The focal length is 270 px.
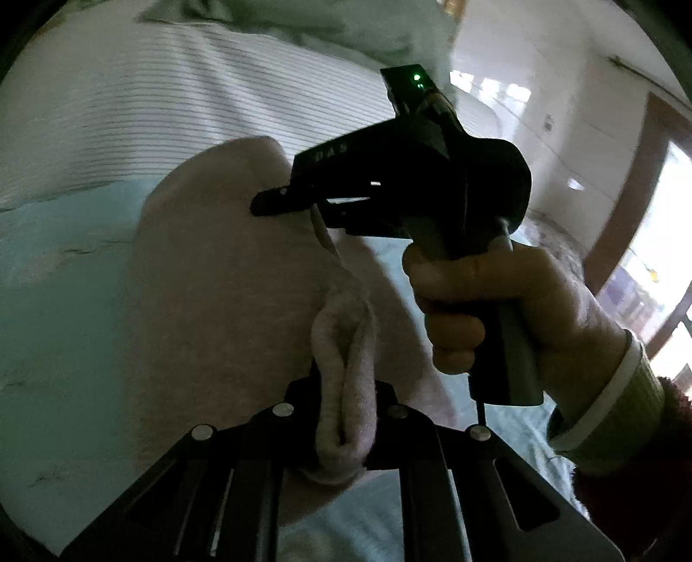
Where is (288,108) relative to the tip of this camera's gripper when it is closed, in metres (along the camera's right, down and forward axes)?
(-0.085, -0.333, 0.231)

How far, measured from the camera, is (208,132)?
0.324 metres

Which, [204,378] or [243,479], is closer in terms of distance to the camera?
[243,479]

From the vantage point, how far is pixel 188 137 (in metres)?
0.318

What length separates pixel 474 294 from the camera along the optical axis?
0.093 metres

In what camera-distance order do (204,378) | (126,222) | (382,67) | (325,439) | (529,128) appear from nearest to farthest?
(325,439) → (204,378) → (126,222) → (382,67) → (529,128)

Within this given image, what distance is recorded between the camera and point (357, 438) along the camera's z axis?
0.230ft

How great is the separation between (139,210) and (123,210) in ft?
0.093

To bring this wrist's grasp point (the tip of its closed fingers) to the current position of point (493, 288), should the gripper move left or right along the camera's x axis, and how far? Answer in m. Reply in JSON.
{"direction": "right", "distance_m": 0.058}

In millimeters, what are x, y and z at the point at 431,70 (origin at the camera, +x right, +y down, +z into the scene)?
(204, -486, 415)

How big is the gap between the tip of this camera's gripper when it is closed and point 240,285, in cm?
6.4

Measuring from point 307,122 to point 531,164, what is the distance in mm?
1320

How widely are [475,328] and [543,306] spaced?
0.030 m

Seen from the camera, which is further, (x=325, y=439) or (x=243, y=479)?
(x=325, y=439)

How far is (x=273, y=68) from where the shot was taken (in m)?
0.317

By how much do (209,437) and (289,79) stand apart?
48.6cm

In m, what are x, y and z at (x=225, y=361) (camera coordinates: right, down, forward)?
(-0.054, 0.034, 0.114)

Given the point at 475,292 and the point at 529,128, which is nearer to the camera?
the point at 475,292

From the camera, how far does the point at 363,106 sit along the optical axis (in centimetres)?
42.8

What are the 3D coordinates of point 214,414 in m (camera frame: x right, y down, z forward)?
(-0.056, 0.056, 0.100)

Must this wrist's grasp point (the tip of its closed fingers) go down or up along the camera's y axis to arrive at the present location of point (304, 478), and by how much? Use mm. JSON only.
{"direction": "down", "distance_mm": 36}

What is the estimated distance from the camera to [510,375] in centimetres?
9.0

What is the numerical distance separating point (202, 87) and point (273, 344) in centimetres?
40.3

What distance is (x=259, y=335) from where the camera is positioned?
0.392 ft

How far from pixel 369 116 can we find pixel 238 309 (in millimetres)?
483

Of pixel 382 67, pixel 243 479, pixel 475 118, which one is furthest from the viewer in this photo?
pixel 475 118

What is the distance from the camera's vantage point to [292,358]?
0.114 meters
